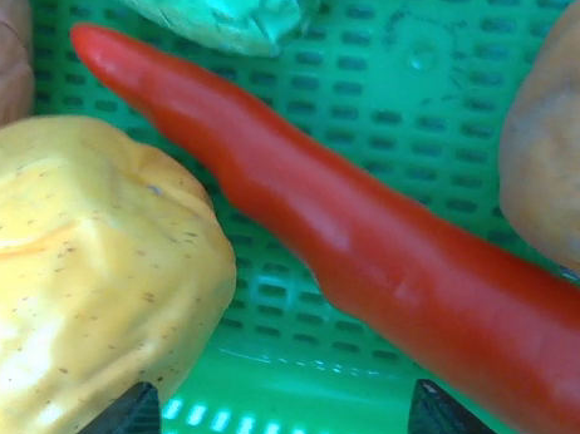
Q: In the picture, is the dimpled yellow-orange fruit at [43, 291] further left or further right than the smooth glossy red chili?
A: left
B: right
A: A
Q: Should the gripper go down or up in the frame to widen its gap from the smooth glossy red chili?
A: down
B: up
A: A
